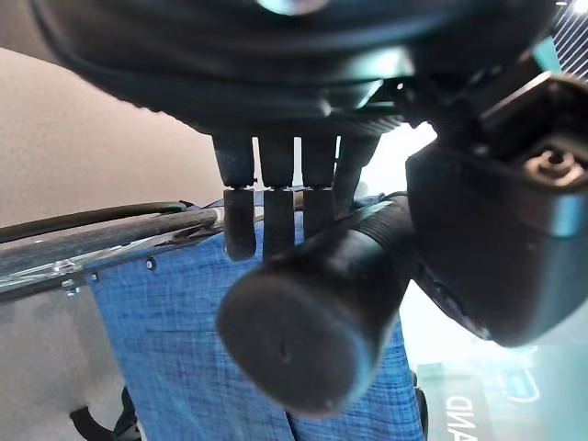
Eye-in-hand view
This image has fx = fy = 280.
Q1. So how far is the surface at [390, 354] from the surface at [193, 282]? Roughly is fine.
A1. 7 inches

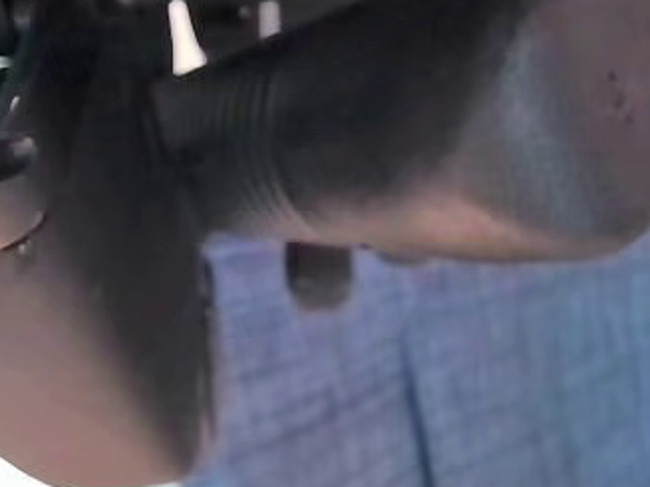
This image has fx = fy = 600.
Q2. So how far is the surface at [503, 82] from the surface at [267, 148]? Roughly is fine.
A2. 1 inch

